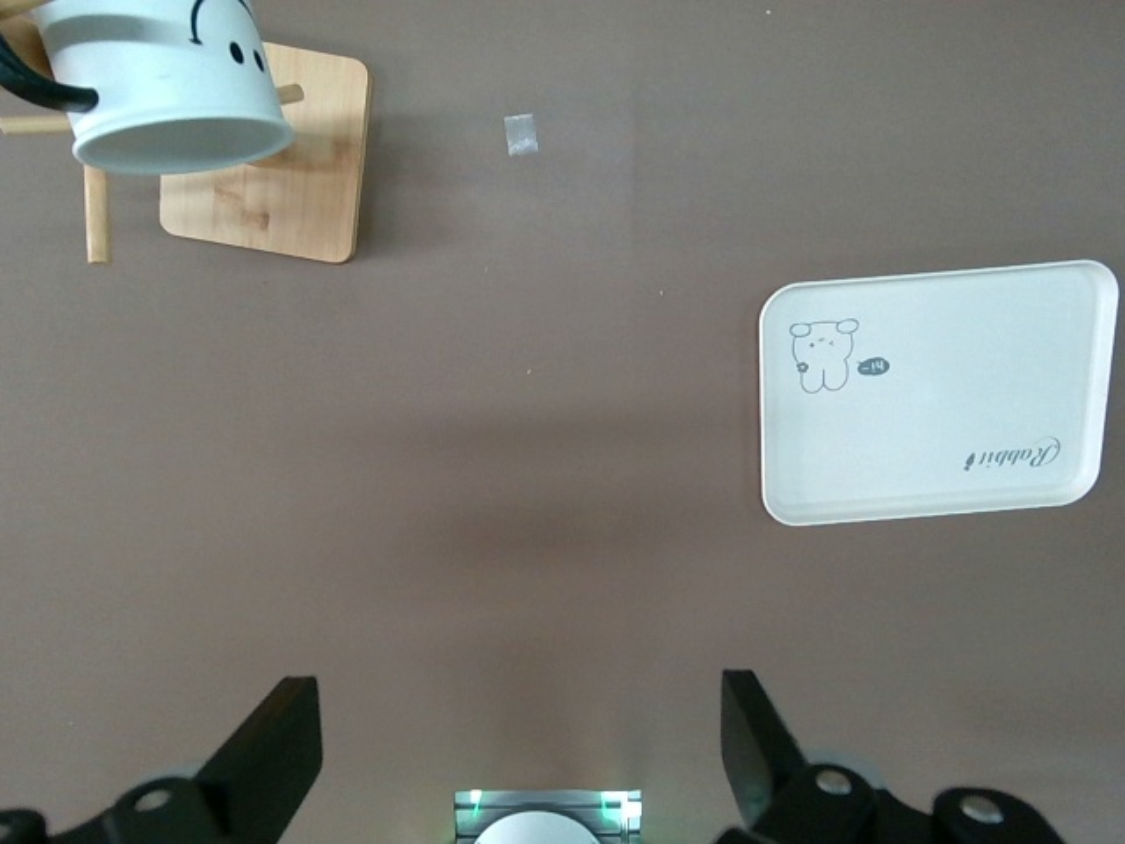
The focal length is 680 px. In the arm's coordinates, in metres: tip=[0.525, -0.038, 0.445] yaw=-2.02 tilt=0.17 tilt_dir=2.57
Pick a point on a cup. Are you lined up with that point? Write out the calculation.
Cup: at (173, 80)
Where the gripper would land: (566, 370)
Offset right in the picture ≈ -0.155 m
Offset up in the picture ≈ 0.175 m
Picture right, in the arm's axes = (cos(yaw), sin(yaw)) = (cos(-2.02), sin(-2.02)) = (-0.434, -0.901)
Picture up, in the arm's axes = (-sin(yaw), cos(yaw)) = (0.901, -0.434)
Move = offset right × picture right + offset up × picture up = -0.155 × (-0.434, -0.901) + 0.175 × (0.901, -0.434) = (0.225, 0.064) m
New position = tip + move = (0.525, -0.038) + (0.225, 0.064) = (0.750, 0.026) m
Length of the move = √(0.225² + 0.064²) = 0.234 m
Lined up (within 0.02 m)? 0.234 ≥ 0.02, so no
